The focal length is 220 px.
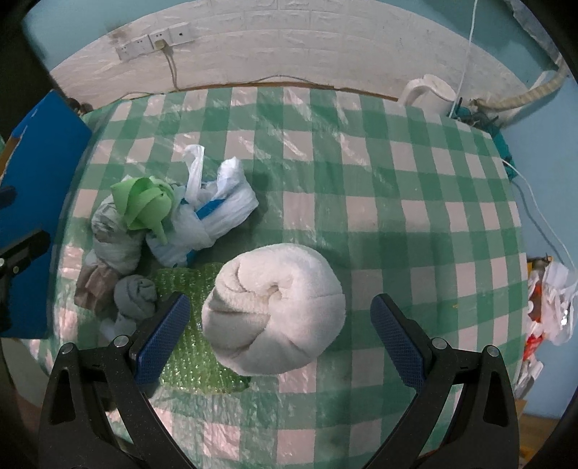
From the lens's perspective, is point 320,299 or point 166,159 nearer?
point 320,299

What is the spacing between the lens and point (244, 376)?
0.468 ft

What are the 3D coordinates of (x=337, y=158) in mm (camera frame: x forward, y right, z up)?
(206, 57, 74)

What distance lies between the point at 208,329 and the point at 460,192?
0.928ft

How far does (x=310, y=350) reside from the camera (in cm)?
10.7

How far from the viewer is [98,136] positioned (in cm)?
20.3

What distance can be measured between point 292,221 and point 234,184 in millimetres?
60

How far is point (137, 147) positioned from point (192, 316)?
0.644ft

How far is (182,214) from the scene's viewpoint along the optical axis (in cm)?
15.6

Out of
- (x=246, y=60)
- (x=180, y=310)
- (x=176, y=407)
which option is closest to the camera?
(x=180, y=310)

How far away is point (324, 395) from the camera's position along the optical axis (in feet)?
0.47

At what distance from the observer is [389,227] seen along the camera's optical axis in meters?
0.19

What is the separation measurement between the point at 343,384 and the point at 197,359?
11.8 centimetres

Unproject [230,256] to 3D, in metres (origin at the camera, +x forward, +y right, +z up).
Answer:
(0.184, -0.041, -0.019)

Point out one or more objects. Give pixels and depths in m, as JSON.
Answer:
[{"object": "towel", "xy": [272, 312], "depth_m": 0.117}, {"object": "grey sock ball", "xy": [136, 296], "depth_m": 0.137}, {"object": "knotted white bag", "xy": [213, 216], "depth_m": 0.161}, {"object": "pale green bag", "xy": [145, 205], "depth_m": 0.137}, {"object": "checked cloth", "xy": [361, 187], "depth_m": 0.200}, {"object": "white kettle", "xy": [429, 94], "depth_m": 0.427}]

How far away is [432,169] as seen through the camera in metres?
0.20

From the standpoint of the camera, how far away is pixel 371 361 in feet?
0.50

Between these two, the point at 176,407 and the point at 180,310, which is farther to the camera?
the point at 176,407
